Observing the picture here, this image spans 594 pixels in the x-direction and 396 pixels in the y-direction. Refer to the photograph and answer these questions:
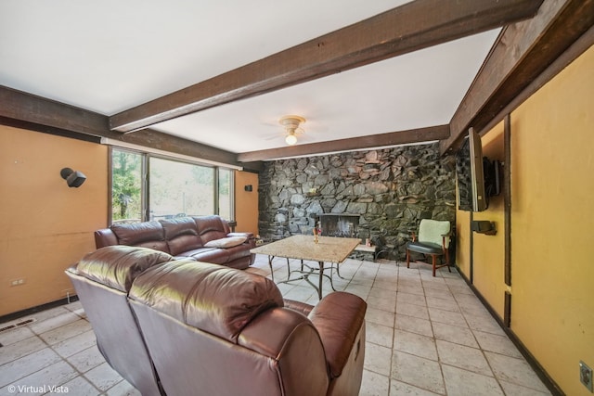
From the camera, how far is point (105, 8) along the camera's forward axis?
4.09 ft

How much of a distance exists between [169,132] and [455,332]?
15.0 ft

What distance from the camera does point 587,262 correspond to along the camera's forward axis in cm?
116

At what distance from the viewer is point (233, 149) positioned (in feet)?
15.6

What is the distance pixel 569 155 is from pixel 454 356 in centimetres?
161

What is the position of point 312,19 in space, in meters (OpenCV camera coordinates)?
(0.10, -1.12, 1.35)

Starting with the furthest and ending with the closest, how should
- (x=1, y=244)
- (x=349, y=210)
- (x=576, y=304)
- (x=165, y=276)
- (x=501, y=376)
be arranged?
(x=349, y=210) → (x=1, y=244) → (x=501, y=376) → (x=576, y=304) → (x=165, y=276)

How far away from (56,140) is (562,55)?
466 centimetres

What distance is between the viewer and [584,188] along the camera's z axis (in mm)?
1187

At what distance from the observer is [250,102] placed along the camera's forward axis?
247 cm

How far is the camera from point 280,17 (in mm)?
1319

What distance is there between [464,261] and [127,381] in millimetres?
4202

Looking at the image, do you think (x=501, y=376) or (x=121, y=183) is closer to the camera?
(x=501, y=376)

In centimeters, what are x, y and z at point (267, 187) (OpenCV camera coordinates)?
(-80, -28, 586)

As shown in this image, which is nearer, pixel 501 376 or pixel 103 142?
pixel 501 376

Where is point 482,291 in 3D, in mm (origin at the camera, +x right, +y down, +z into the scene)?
(2228, 1128, 2586)

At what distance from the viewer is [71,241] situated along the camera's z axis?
2660 millimetres

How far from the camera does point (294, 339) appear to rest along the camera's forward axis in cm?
58

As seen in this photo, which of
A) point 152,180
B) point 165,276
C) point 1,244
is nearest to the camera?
point 165,276

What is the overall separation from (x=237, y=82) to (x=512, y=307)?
3.09 meters

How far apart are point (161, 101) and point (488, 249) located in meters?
3.99

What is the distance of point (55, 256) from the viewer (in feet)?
8.30

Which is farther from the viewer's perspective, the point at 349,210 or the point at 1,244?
the point at 349,210
